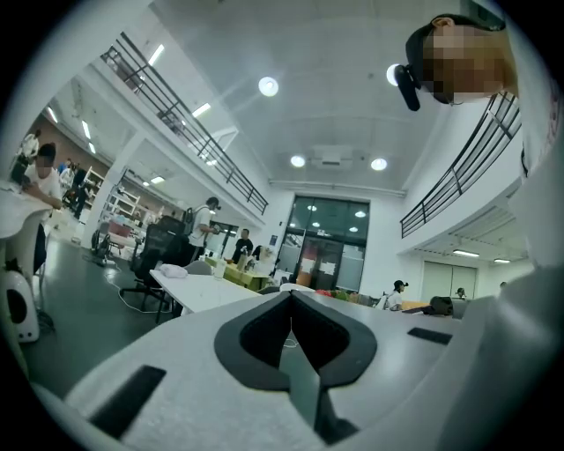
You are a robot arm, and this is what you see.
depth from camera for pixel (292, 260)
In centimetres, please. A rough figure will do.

572 cm

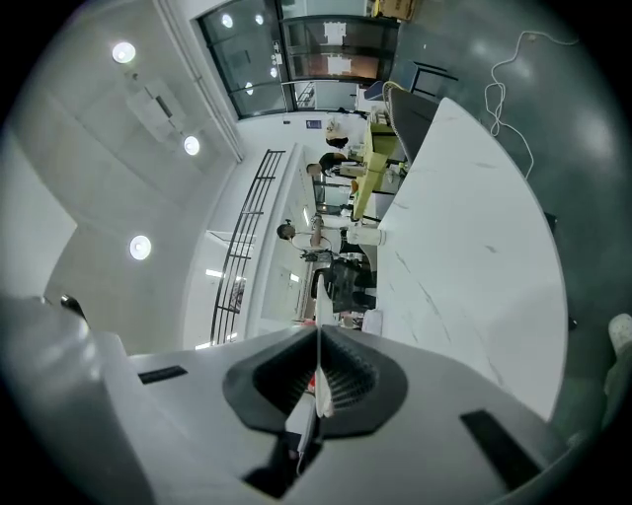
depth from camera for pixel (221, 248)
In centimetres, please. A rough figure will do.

541 cm

